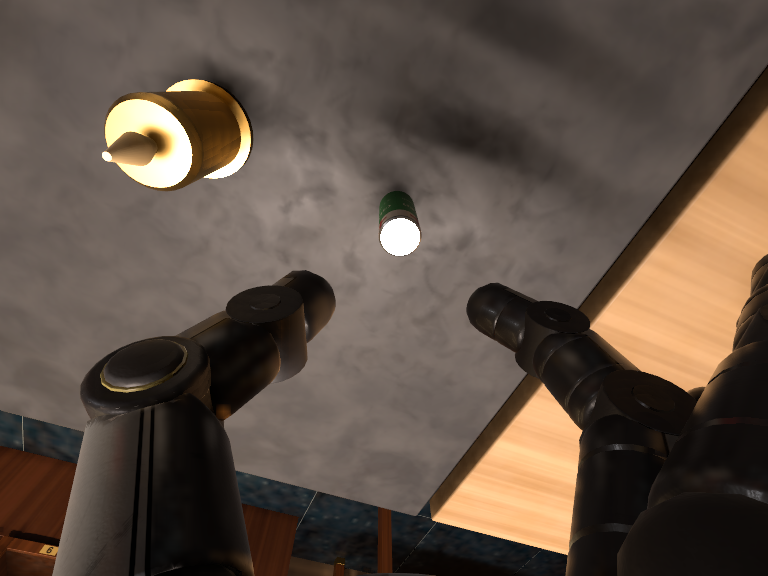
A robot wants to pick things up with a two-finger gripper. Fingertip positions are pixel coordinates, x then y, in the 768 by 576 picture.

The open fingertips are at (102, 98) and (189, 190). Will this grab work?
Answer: Yes

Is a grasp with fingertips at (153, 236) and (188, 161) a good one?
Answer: No

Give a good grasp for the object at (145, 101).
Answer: [[111, 80], [180, 203]]

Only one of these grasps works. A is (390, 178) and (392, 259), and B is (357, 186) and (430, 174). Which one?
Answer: A

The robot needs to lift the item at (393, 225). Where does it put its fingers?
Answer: [[363, 225], [433, 216]]

